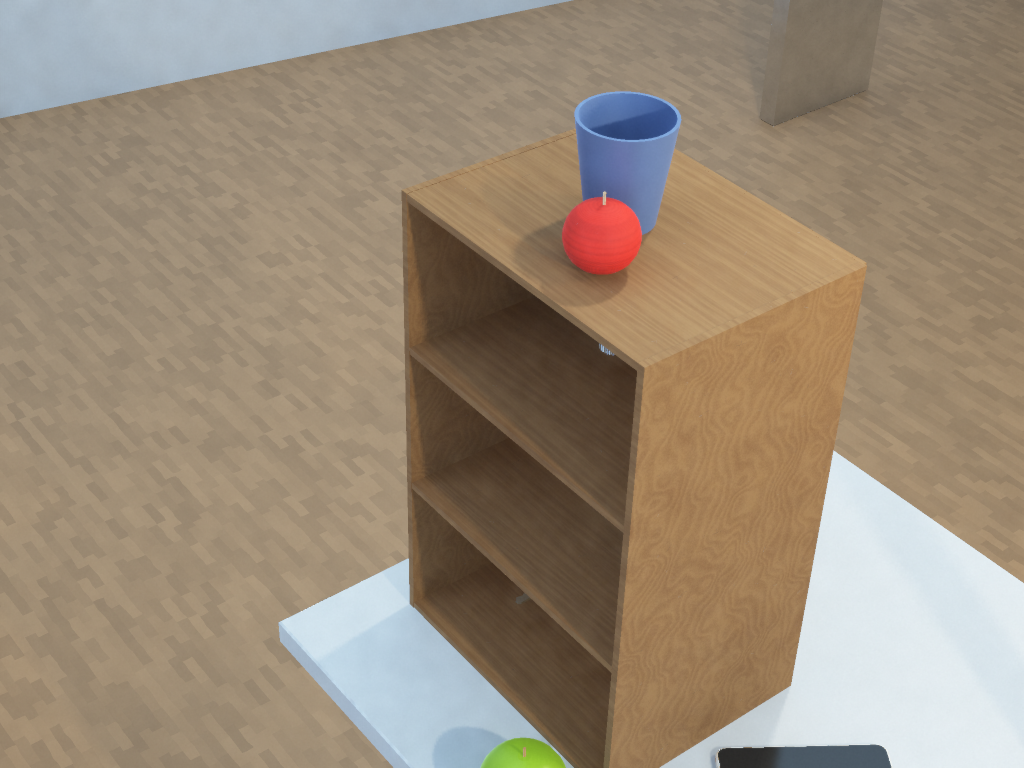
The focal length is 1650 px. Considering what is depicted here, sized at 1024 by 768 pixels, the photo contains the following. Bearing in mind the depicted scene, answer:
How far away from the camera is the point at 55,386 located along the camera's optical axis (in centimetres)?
301.0

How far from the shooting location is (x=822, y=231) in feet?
11.494

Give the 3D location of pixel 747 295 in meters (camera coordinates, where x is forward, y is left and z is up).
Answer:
(1.250, -0.178, 0.067)

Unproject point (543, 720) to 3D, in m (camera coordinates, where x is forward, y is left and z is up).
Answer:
(1.520, -0.029, -0.310)

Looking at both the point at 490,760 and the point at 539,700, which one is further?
the point at 539,700

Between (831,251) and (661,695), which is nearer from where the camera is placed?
(831,251)

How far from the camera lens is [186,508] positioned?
2752 millimetres

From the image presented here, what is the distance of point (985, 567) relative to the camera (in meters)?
1.709

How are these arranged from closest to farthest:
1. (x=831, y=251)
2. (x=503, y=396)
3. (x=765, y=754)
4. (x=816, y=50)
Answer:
(x=831, y=251), (x=503, y=396), (x=765, y=754), (x=816, y=50)

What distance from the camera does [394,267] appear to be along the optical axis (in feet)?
11.002

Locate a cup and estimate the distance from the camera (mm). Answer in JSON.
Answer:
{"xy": [627, 160], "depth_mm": 1258}

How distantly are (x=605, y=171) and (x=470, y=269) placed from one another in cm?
21.9

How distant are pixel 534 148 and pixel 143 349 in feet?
6.013

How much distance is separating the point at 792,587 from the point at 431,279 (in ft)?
1.387

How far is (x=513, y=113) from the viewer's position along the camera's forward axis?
153.40 inches

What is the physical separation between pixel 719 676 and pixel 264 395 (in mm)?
1674

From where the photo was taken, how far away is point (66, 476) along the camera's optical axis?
9.219ft

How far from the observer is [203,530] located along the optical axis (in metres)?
2.709
